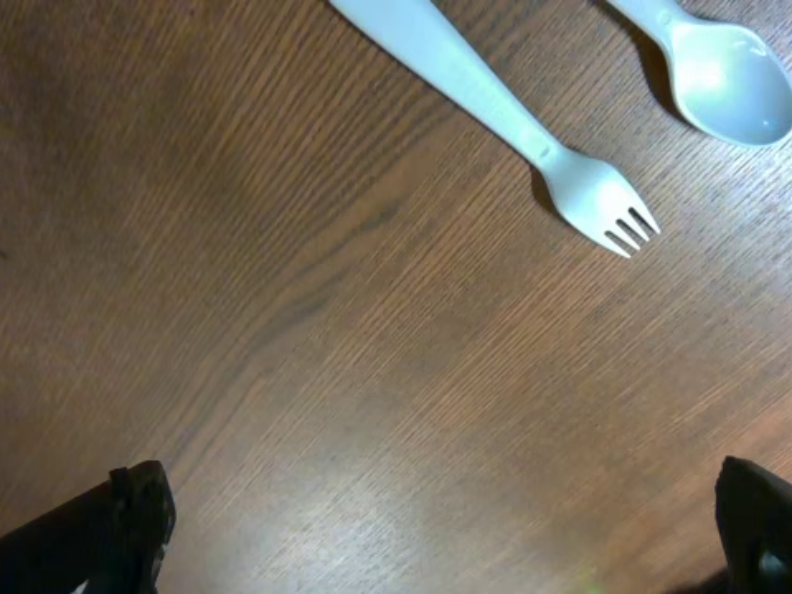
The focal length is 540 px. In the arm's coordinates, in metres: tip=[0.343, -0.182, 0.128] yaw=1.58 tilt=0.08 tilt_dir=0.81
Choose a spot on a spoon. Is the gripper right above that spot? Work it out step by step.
Spoon: at (730, 81)
Where the gripper would land: (413, 224)
Gap right in the image: about 0.112 m
Gap up in the image: about 0.054 m
Image right, in the arm's axes = (cos(yaw), sin(yaw)) = (cos(1.58), sin(1.58)) = (-0.009, 1.000)
Image up, in the arm's axes = (-sin(yaw), cos(yaw)) = (-1.000, -0.009)
Move = gap right * image right + gap up * image up = 0.112 * (-0.009, 1.000) + 0.054 * (-1.000, -0.009) = (-0.055, 0.112) m
Goal = tip + move = (0.343, -0.182) + (-0.055, 0.112) = (0.288, -0.070) m
Distance to move = sqrt((-0.055)^2 + 0.112^2) = 0.125 m
Lined up (within 0.02 m)? 0.125 >= 0.02, so no
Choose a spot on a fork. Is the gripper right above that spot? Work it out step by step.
Fork: at (598, 203)
Where the gripper would land: (413, 224)
Gap right in the image: about 0.070 m
Gap up in the image: about 0.010 m
Image right, in the arm's axes = (cos(yaw), sin(yaw)) = (cos(1.58), sin(1.58)) = (-0.009, 1.000)
Image up, in the arm's axes = (-sin(yaw), cos(yaw)) = (-1.000, -0.009)
Move = gap right * image right + gap up * image up = 0.070 * (-0.009, 1.000) + 0.010 * (-1.000, -0.009) = (-0.011, 0.070) m
Goal = tip + move = (0.343, -0.182) + (-0.011, 0.070) = (0.332, -0.112) m
Distance to move = sqrt((-0.011)^2 + 0.070^2) = 0.071 m
Lined up (within 0.02 m)? 0.071 >= 0.02, so no
